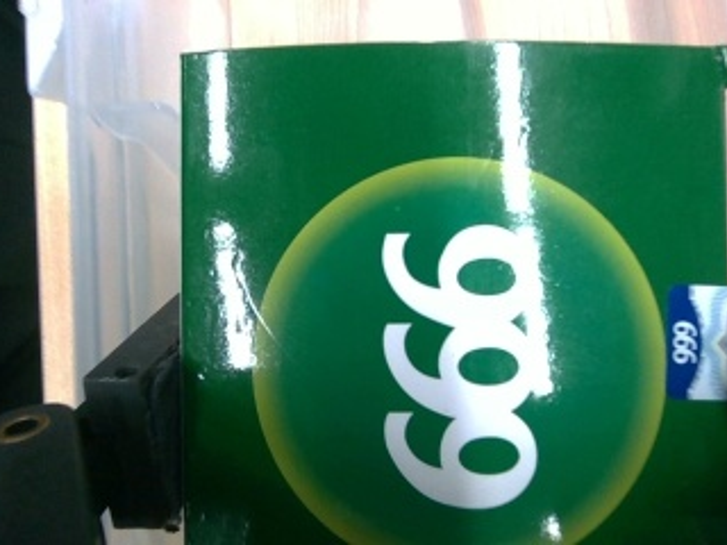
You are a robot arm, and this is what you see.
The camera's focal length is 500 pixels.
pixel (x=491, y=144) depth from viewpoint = 6.2 cm.
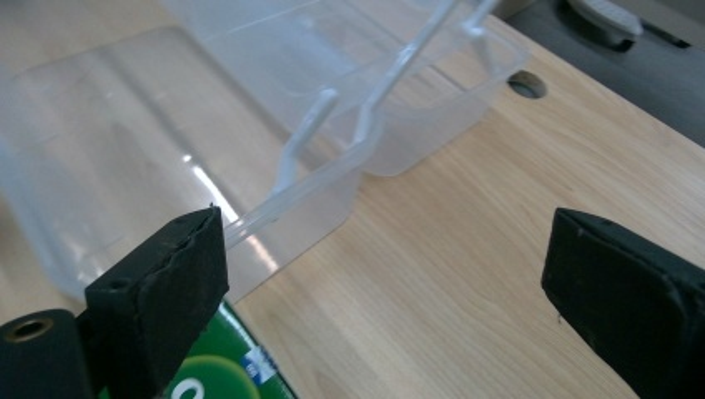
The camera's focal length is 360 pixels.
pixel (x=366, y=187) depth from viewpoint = 31.7 cm.
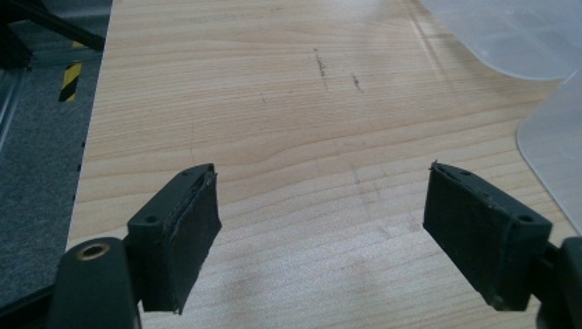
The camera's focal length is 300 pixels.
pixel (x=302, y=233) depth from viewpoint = 14.8 cm.
